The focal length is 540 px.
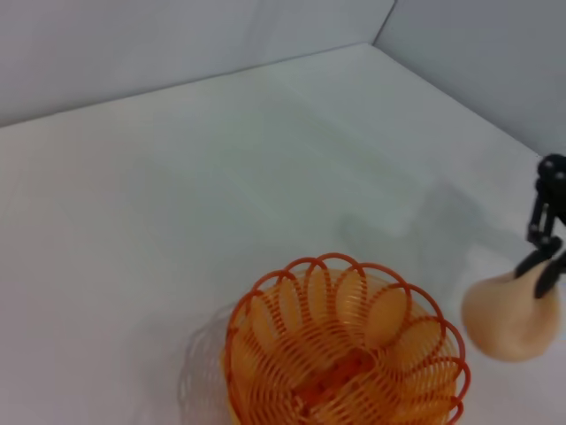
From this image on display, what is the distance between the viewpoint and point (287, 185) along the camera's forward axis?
502 millimetres

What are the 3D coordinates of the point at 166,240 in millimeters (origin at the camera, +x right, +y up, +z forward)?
(-80, -18, 390)

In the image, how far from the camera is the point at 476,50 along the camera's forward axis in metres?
0.813

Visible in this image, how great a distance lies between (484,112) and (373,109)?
0.779 ft

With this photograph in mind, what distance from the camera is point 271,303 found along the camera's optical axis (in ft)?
1.149

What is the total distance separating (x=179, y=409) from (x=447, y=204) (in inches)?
15.74

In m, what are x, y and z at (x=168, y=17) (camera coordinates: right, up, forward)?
(-0.095, 0.174, 0.477)

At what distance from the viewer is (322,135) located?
0.601 metres

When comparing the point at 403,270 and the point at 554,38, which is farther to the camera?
the point at 554,38

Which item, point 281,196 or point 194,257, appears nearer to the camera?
point 194,257

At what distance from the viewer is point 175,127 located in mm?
499

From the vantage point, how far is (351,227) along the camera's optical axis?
0.493 meters

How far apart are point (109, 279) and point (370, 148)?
0.369 metres

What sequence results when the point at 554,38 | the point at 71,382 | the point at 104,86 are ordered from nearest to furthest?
the point at 71,382
the point at 104,86
the point at 554,38

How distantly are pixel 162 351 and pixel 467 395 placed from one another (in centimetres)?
22.5

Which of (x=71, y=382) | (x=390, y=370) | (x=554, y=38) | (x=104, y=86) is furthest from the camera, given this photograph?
(x=554, y=38)

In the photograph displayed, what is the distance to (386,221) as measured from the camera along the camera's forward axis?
523mm

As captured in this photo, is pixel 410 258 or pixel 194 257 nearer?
pixel 194 257

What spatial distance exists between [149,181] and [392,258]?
222mm

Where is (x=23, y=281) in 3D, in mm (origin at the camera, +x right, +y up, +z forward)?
(-150, -39, 321)

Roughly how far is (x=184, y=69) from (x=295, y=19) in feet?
0.586

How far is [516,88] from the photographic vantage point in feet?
2.625

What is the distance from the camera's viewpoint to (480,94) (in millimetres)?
835
